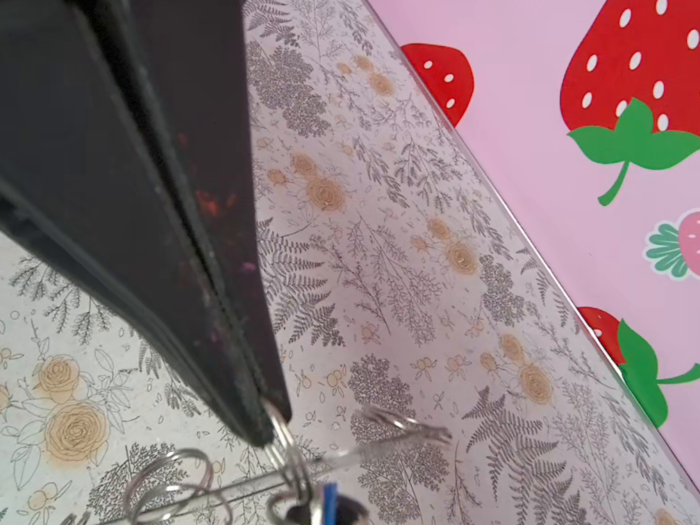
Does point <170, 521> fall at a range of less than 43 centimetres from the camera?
yes
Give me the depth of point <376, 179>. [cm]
55.8 centimetres
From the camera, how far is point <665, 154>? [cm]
50.6 centimetres
